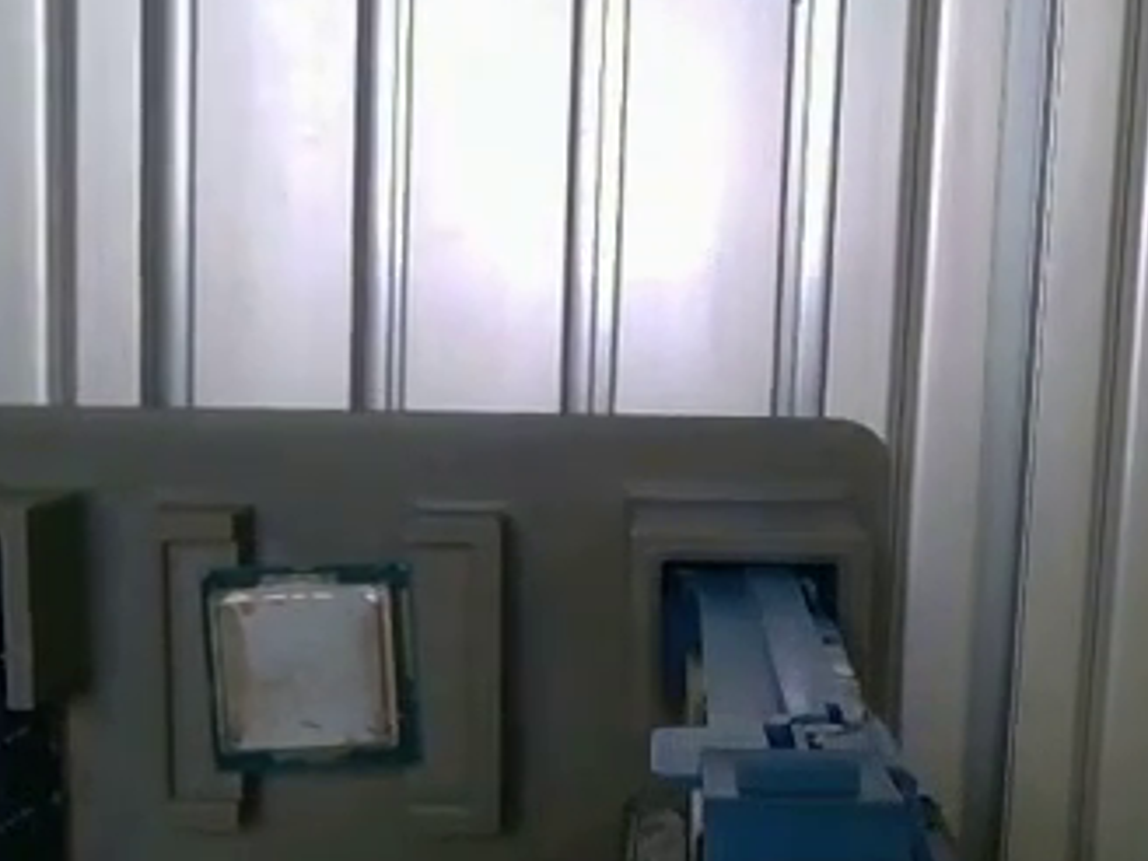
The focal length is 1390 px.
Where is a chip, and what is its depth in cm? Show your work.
Pixel: (302, 666)
Opposite edges: (209, 673), (412, 666)
Apparent size = √((412 − 209)² + (673 − 666)²) = 203 px
Actual size ≈ 3.6 cm
Depth = focal length × actual size / apparent size = 1390 × 3.6 / 203 = 24.7 cm
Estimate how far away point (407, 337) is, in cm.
25.6
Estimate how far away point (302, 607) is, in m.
0.243
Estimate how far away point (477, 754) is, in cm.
25.0
